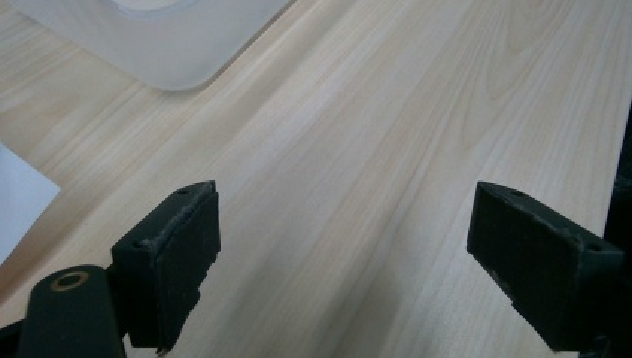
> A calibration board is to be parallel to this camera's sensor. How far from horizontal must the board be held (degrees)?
roughly 26°
